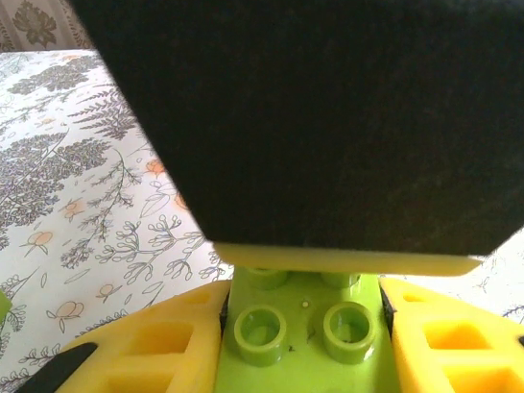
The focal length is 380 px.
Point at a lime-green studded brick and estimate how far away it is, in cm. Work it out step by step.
Location: (305, 332)
Opposite edges: (225, 330), (387, 330)
Size in pixels = 387 − 225 = 162 px
Physical size ≈ 3.0 cm
Distance = focal length × physical size ÷ size in pixels = 380 × 3.0 ÷ 162 = 7.0 cm
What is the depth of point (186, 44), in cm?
3.1
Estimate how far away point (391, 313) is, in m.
0.072
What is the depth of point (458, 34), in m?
0.031
